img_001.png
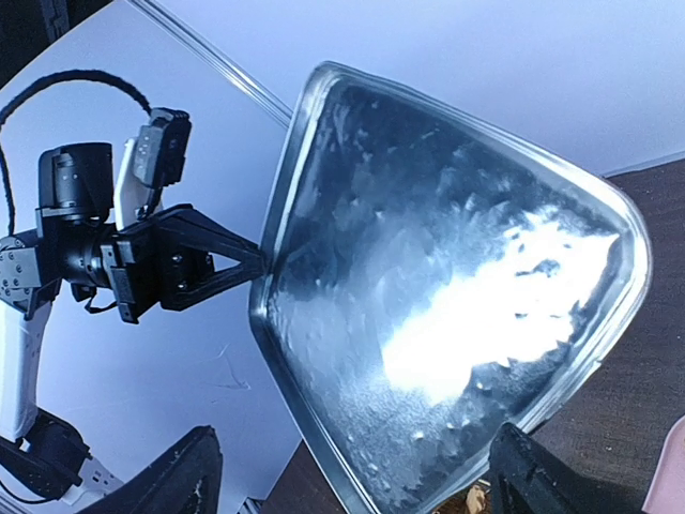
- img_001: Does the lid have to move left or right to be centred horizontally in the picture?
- Left.
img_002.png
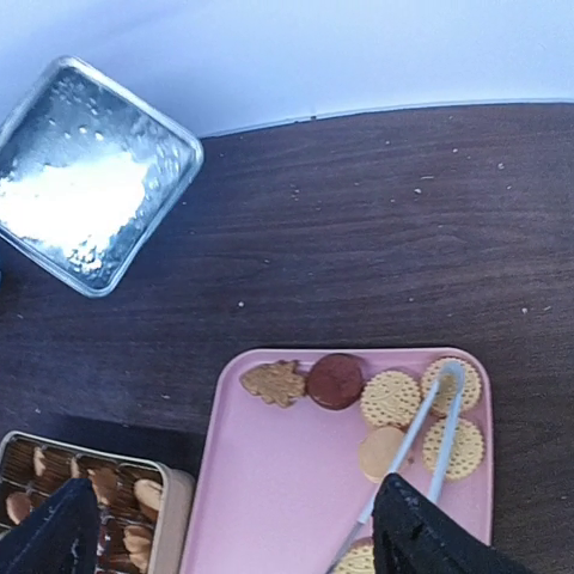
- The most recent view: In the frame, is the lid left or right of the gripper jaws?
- Left.
